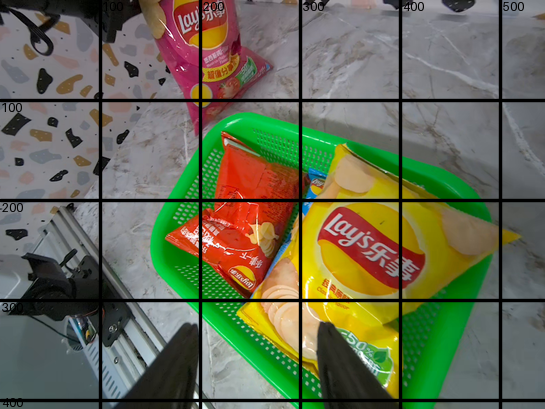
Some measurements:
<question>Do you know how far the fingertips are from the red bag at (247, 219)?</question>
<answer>The gap between the jaw tips and the red bag at (247, 219) is about 23.4 cm.</answer>
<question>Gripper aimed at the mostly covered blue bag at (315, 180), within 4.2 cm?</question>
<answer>no</answer>
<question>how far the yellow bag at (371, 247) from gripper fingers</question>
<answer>The gap between the jaw tips and the yellow bag at (371, 247) is about 13.6 cm.</answer>
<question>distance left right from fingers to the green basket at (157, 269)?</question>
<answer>The side offset from the fingertips to the green basket at (157, 269) works out to 14.5 cm left.</answer>
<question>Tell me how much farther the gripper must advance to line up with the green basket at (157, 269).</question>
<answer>The approach-axis offset between the TCP and the green basket at (157, 269) is 19.1 cm.</answer>
